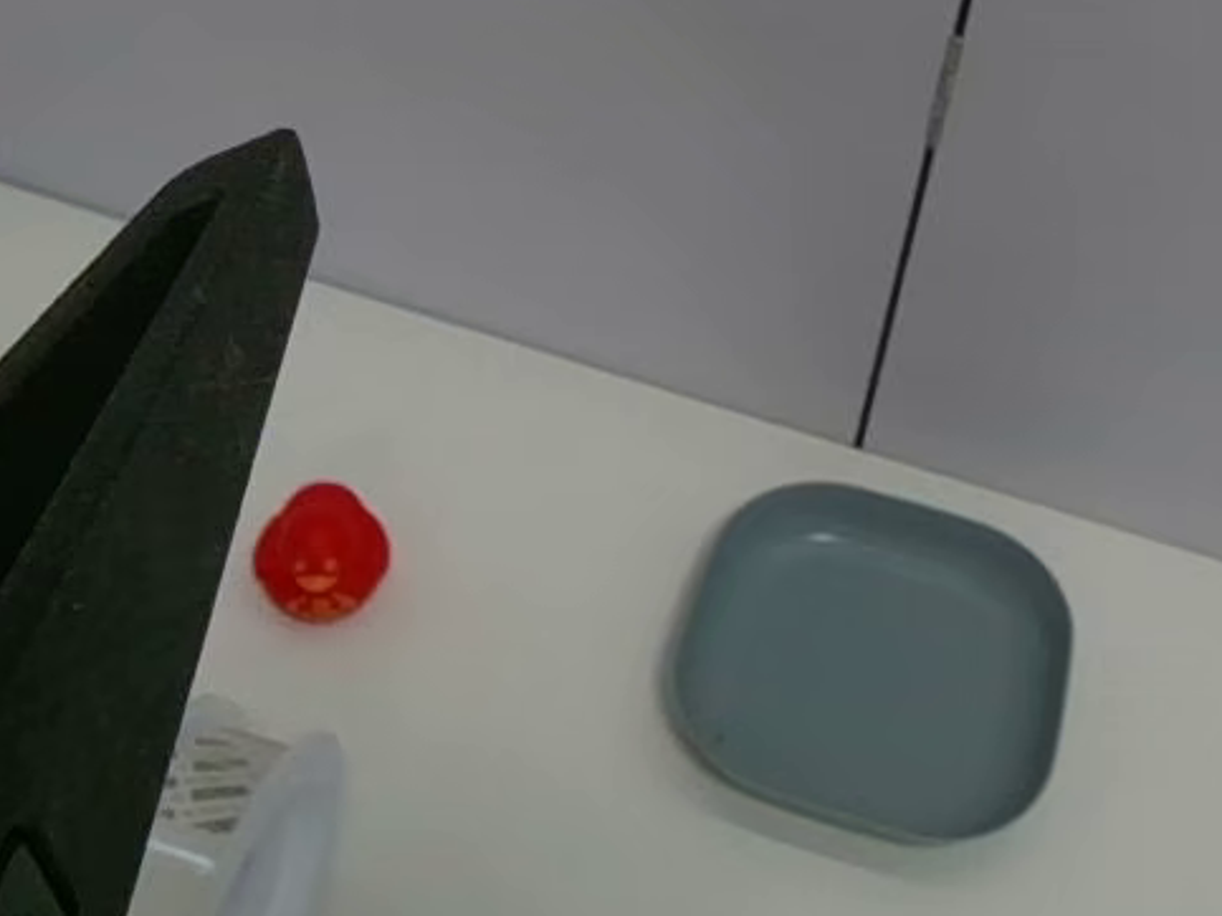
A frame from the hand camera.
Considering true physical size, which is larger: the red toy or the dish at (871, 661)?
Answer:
The dish.
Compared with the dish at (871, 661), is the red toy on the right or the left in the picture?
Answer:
Left.
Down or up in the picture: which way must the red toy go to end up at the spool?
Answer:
Down.
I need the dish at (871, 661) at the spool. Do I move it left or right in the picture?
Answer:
Left.
